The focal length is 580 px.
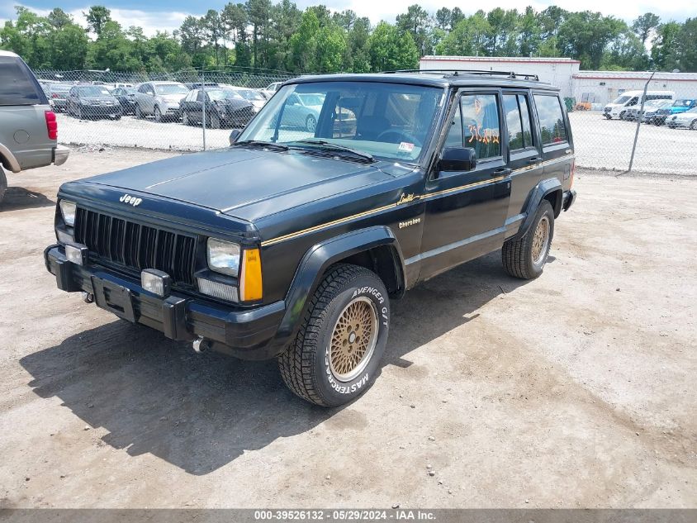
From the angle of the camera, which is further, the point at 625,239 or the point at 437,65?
the point at 437,65

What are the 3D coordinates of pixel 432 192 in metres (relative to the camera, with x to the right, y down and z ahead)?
(0.61, -0.50, 4.23)

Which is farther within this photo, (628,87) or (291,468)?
(628,87)

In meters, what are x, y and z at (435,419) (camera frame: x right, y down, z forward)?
(0.55, 1.00, 3.70)

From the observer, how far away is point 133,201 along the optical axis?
3460 millimetres

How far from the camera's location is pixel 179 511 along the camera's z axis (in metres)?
2.84

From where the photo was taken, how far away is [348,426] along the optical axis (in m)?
3.59

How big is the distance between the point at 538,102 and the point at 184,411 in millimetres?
4457

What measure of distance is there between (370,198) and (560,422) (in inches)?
73.7

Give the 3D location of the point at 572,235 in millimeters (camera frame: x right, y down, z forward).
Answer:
(3222, -380, 8365)

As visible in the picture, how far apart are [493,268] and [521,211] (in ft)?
4.03

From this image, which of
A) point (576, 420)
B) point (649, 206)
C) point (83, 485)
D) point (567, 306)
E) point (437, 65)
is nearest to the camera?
point (83, 485)

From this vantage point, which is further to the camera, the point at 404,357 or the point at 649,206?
the point at 649,206

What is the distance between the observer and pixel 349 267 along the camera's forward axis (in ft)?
12.1

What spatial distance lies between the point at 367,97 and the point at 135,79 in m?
22.5

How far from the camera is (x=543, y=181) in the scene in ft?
19.6

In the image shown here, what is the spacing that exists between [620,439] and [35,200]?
366 inches

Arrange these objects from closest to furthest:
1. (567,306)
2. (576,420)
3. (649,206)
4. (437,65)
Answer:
(576,420) < (567,306) < (649,206) < (437,65)

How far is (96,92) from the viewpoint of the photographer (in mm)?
23257

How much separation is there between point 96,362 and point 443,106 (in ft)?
10.5

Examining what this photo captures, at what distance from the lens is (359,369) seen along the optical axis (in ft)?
12.9

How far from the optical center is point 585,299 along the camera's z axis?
589 centimetres

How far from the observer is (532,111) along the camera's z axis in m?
5.69
